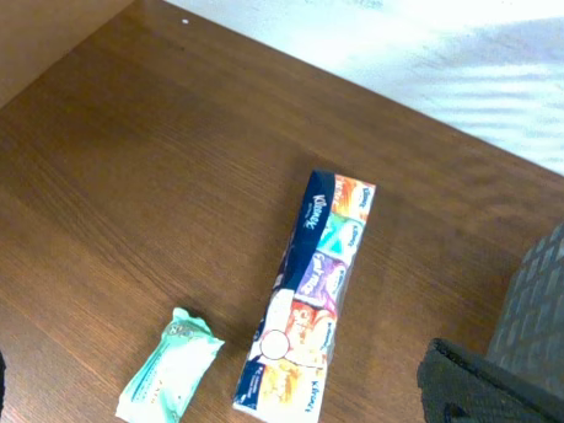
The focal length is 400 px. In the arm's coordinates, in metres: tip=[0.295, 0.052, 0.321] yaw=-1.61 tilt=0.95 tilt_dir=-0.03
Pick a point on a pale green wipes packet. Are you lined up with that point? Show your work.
Pale green wipes packet: pixel (159, 391)
Spot straight below the gripper: (228, 420)
Error right in the picture ≈ -0.065 m
Error up in the picture ≈ 0.022 m
Picture right, in the arm's axes = (cos(yaw), sin(yaw)) = (cos(-1.61), sin(-1.61)) = (-0.039, -0.999)
Picture up, in the arm's axes = (-sin(yaw), cos(yaw)) = (0.999, -0.039)
Move = error right · picture right + error up · picture up = -0.065 · (-0.039, -0.999) + 0.022 · (0.999, -0.039) = (0.025, 0.064) m
New position = tip + move = (0.295, 0.052) + (0.025, 0.064) = (0.320, 0.116) m
Length of the move = √(0.025² + 0.064²) = 0.069 m
Lined up (within 0.02 m)? 0.069 ≥ 0.02, so no
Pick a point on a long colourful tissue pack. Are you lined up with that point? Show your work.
Long colourful tissue pack: pixel (290, 355)
Spot straight below the gripper: (228, 420)
Error right in the picture ≈ 0.056 m
Error up in the picture ≈ 0.051 m
Picture right, in the arm's axes = (cos(yaw), sin(yaw)) = (cos(-1.61), sin(-1.61)) = (-0.039, -0.999)
Picture up, in the arm's axes = (-sin(yaw), cos(yaw)) = (0.999, -0.039)
Move = error right · picture right + error up · picture up = 0.056 · (-0.039, -0.999) + 0.051 · (0.999, -0.039) = (0.049, -0.058) m
New position = tip + move = (0.295, 0.052) + (0.049, -0.058) = (0.344, -0.006) m
Length of the move = √(0.049² + (-0.058)²) = 0.076 m
Lined up (within 0.02 m)? 0.076 ≥ 0.02, so no
